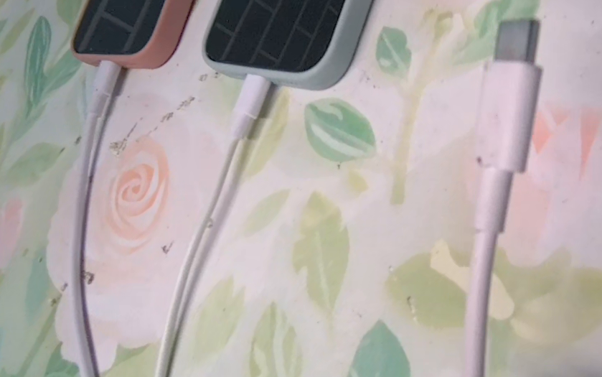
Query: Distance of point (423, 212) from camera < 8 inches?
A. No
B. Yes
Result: B. Yes
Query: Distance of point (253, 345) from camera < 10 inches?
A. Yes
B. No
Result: A. Yes
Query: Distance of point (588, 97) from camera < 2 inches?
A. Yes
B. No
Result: B. No
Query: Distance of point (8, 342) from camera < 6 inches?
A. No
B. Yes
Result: A. No
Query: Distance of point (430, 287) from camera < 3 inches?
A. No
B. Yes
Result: A. No
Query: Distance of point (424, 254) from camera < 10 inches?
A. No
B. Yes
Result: B. Yes
